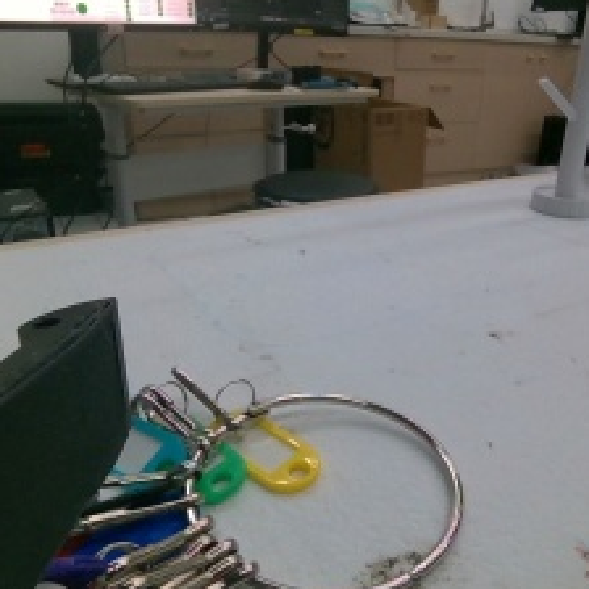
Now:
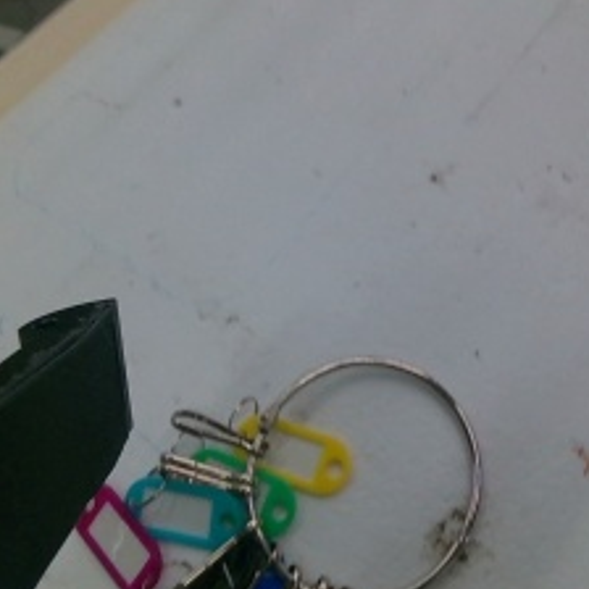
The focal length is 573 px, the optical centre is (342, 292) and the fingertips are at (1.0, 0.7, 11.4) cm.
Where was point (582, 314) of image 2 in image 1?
out of view
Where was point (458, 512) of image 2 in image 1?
[415, 556]
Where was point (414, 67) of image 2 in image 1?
[501, 281]
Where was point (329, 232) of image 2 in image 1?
[383, 336]
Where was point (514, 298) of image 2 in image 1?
[543, 419]
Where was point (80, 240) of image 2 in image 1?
[176, 288]
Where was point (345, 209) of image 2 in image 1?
[404, 329]
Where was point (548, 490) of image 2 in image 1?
[535, 575]
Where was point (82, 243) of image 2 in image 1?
[176, 289]
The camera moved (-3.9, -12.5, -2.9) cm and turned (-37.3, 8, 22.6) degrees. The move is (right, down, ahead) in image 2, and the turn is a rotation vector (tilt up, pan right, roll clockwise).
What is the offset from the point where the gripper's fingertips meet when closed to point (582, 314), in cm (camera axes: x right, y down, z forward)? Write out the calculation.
Match in image 1: out of view, so can't triangulate
Depth by eye: about 23.1 cm
Right of the camera = (x - centre x) * depth / focal length = (582 - 342) * 23.1 / 573 = 9.7 cm
Down from the camera = (y - centre y) * depth / focal length = (314 - 292) * 23.1 / 573 = 0.9 cm
From the fingertips = (right, down, depth) - fingertips = (9.7, 0.9, 23.1) - (1.0, 0.7, 11.4) = (8.7, 0.2, 11.7) cm
Between the fingers? no
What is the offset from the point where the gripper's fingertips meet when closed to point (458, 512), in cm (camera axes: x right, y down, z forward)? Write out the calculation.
Match in image 1: (415, 556)
Lens distortion: small
Corrected for the turn = (415, 556) rotated by (37.3, -8, -22.6) degrees = (349, 143)
Disparity in y = 143 - 512 = -369 px
Pixels from centre = 143 - 292 = -149 px
Depth = (focal length * move down - pixels from centre * move ahead) / disparity = (573 * (-12.5) - (-149) * (-2.9)) / (-369) = (-7162.5 - 432.1) / (-369) = -7594.6 / (-369) = 20.6 cm
Right of the camera = (x - centre x) * depth / focal length = (458 - 342) * 20.6 / 573 = 4.2 cm
Down from the camera = (y - centre y) * depth / focal length = (512 - 292) * 20.6 / 573 = 7.9 cm
From the fingertips = (right, down, depth) - fingertips = (4.2, 7.9, 20.6) - (1.0, 0.7, 11.4) = (3.2, 7.2, 9.2) cm
Between the fingers? no
